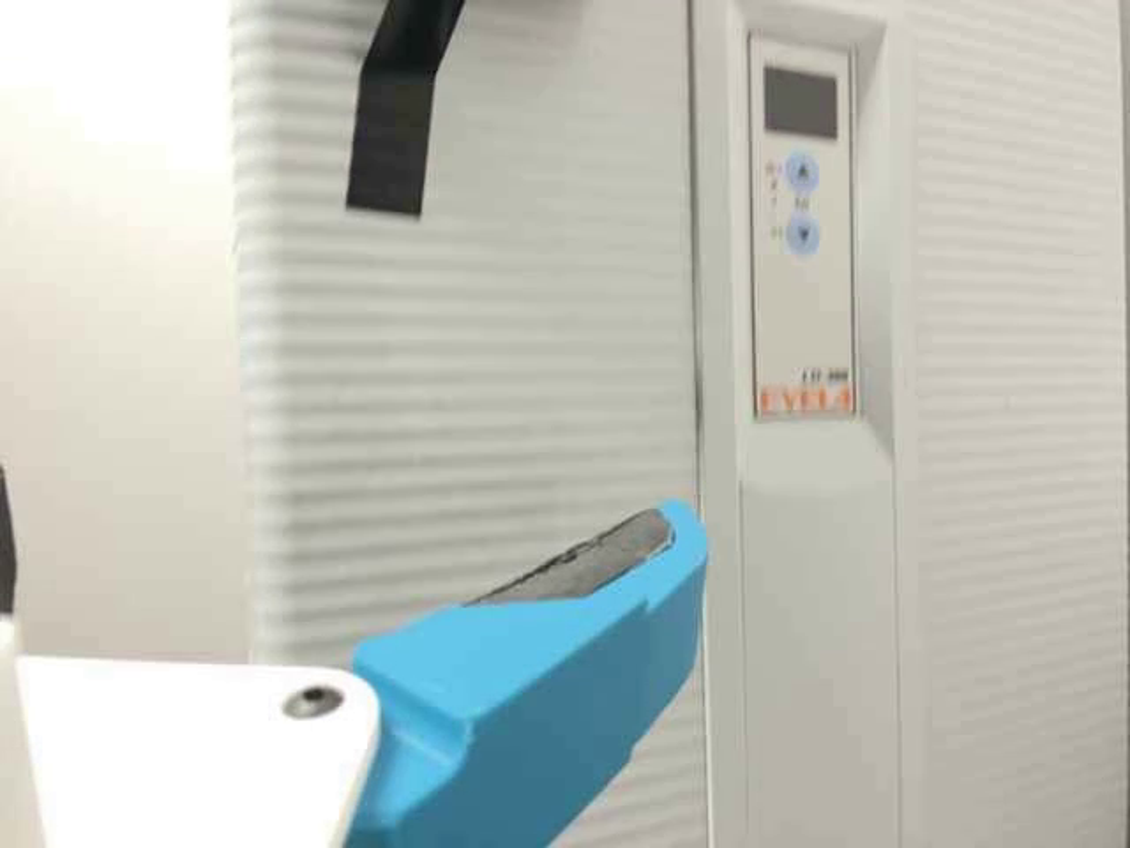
What size is the control panel at (804, 317) along its longest edge in cm?
11.1
